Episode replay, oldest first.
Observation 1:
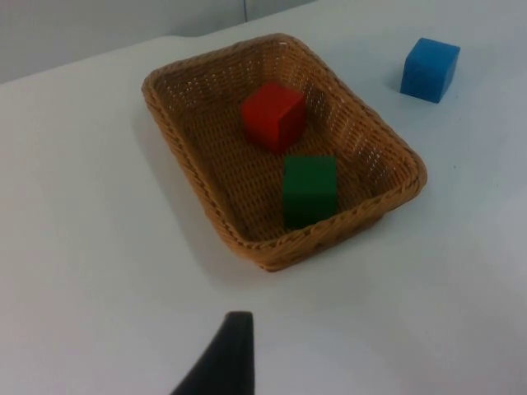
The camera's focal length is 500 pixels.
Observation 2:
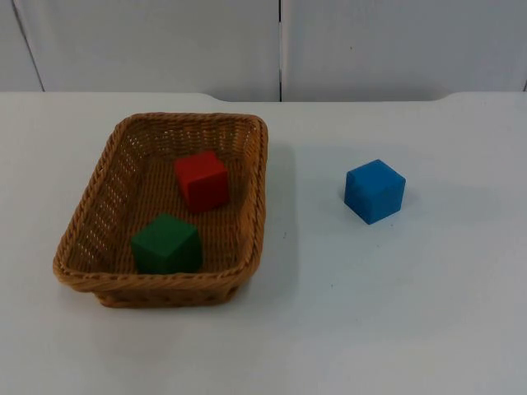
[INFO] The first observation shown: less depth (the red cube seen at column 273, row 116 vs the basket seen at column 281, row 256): basket
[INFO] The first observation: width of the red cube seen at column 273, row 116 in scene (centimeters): 7
